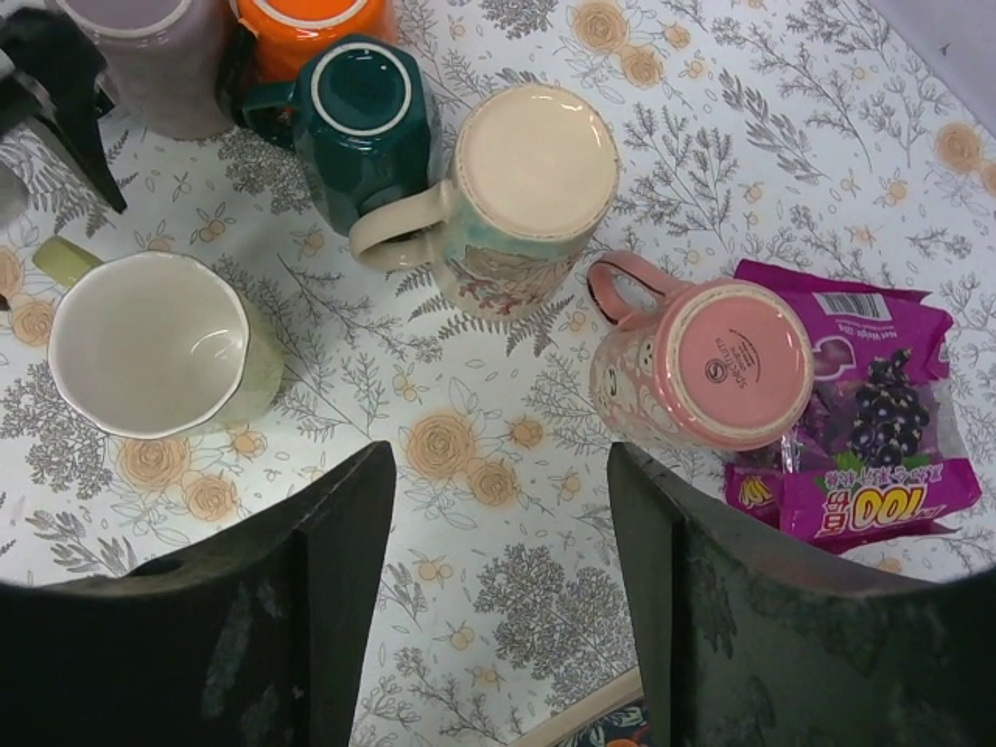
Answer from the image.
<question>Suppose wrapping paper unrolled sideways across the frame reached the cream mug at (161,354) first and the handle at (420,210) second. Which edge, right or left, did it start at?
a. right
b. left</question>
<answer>b.</answer>
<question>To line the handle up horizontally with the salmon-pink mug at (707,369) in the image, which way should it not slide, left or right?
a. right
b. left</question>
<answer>b.</answer>
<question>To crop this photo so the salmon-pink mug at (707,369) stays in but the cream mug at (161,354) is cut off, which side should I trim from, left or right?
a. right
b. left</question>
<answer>b.</answer>
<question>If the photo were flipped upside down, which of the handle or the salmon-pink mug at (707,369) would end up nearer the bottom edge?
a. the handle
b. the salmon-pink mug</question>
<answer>a.</answer>
